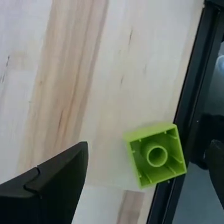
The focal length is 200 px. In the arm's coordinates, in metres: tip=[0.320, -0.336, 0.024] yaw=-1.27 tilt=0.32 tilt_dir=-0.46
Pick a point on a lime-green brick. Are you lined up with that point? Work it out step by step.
Lime-green brick: pixel (156, 154)
Spot straight below the gripper: (137, 139)
Error right in the image ≈ 0.012 m
Error up in the image ≈ -0.010 m
Image right, in the arm's axes = (cos(yaw), sin(yaw)) = (cos(-1.27), sin(-1.27)) = (0.296, -0.955)
Image up, in the arm's axes = (-sin(yaw), cos(yaw)) = (0.955, 0.296)
Move = error right × image right + error up × image up = 0.012 × (0.296, -0.955) + (-0.010) × (0.955, 0.296) = (-0.006, -0.014) m
Target = tip + move = (0.320, -0.336) + (-0.006, -0.014) = (0.314, -0.350) m
Length of the move = √((-0.006)² + (-0.014)²) = 0.015 m
Lined up (within 0.02 m)? 0.015 < 0.02, so yes
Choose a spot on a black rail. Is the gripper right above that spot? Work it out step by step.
Black rail: pixel (189, 106)
Spot straight below the gripper: (137, 139)
Error right in the image ≈ 0.043 m
Error up in the image ≈ 0.019 m
Image right, in the arm's axes = (cos(yaw), sin(yaw)) = (cos(-1.27), sin(-1.27)) = (0.296, -0.955)
Image up, in the arm's axes = (-sin(yaw), cos(yaw)) = (0.955, 0.296)
Move = error right × image right + error up × image up = 0.043 × (0.296, -0.955) + 0.019 × (0.955, 0.296) = (0.031, -0.035) m
Target = tip + move = (0.320, -0.336) + (0.031, -0.035) = (0.351, -0.371) m
Length of the move = √(0.031² + (-0.035)²) = 0.047 m
Lined up (within 0.02 m)? 0.047 ≥ 0.02, so no
